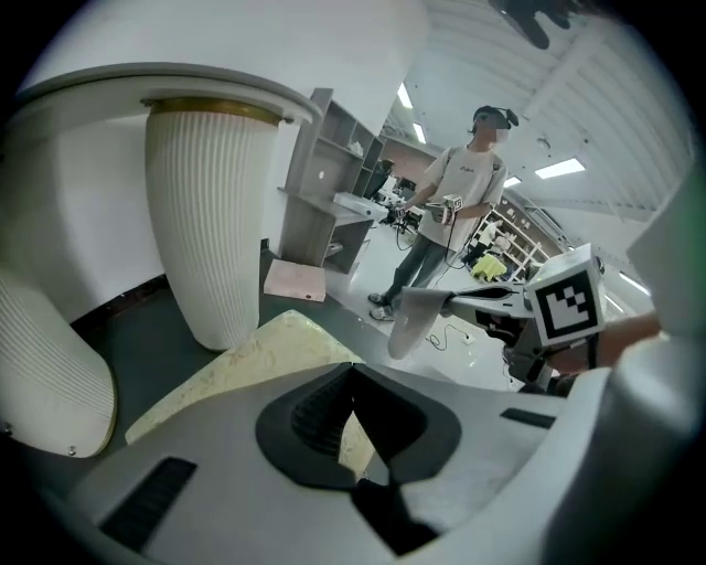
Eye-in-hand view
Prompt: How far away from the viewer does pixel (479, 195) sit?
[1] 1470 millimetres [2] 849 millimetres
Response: 2

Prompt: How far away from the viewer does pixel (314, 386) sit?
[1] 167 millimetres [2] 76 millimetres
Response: 2

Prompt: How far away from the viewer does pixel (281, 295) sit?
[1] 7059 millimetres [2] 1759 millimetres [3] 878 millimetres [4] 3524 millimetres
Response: 3

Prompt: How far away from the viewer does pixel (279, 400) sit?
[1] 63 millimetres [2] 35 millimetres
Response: 1

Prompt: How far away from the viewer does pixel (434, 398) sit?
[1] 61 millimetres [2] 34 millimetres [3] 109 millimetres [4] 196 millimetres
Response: 1

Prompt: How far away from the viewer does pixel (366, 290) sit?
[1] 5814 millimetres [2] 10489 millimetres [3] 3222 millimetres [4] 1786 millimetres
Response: 4

